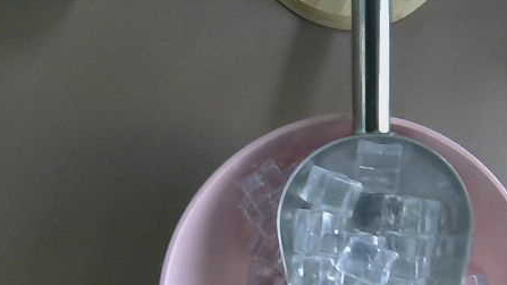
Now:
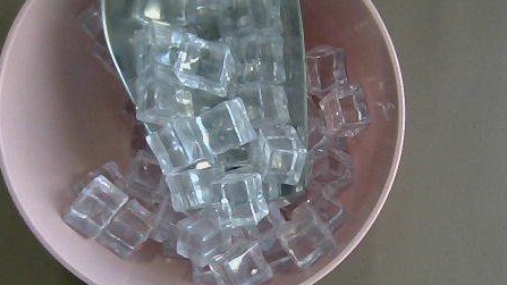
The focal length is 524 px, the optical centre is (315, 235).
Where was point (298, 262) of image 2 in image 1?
out of view
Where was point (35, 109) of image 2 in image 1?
[188, 264]
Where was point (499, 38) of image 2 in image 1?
out of view
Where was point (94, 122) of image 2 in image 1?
[223, 261]
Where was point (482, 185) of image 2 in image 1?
out of view
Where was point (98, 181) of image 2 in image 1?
out of view
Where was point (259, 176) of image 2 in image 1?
out of view
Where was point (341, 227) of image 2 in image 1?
out of view
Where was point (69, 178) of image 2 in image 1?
out of view
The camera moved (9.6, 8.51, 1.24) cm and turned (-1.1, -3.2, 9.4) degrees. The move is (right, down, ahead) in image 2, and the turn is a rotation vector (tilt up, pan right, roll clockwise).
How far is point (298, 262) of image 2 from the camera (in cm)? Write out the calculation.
Same point in image 1: out of view, so can't triangulate
Depth ≈ 27.8 cm
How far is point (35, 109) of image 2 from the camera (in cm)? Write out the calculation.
Same point in image 1: (188, 264)
Lens distortion: small
With the camera's turn undone = (188, 264) rotated by (1.1, 3.2, -9.4) degrees = (224, 271)
Shift in x = 224 − 35 = 189 px
Pixels from centre = 224 − 315 = -91 px
Depth = (focal length × move right − pixels from centre × move ahead) ÷ shift = (524 × 9.6 − (-91) × 1.24) ÷ 189 = (5030.4 − (-112.84)) ÷ 189 = 5143.24 ÷ 189 = 27.2 cm
